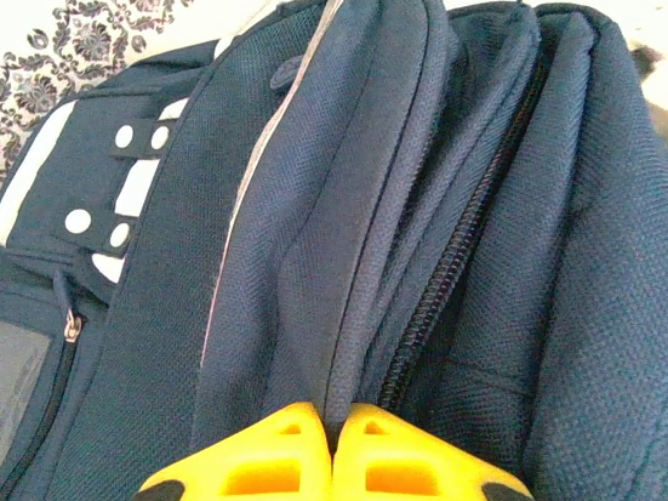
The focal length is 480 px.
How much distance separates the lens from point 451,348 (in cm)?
9.9

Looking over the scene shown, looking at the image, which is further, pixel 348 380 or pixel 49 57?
pixel 49 57

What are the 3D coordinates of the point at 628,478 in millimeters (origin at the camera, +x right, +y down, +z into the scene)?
(43, 33, 68)

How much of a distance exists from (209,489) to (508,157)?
8.7 cm

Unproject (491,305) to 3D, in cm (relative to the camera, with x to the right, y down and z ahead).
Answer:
(3.1, 1.1, 9.4)

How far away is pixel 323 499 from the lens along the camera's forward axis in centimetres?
6.0

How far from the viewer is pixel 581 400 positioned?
0.075m

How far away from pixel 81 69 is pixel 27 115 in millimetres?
55

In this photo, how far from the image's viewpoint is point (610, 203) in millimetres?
86

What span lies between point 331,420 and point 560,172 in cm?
6.4

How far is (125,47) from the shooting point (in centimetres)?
39.4

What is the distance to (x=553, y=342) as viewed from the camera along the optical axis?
3.27 inches

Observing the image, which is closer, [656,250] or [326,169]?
[656,250]

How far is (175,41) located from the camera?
0.427 meters

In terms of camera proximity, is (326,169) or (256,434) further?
(326,169)

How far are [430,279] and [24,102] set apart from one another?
37.9 cm

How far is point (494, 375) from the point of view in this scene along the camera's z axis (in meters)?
0.090
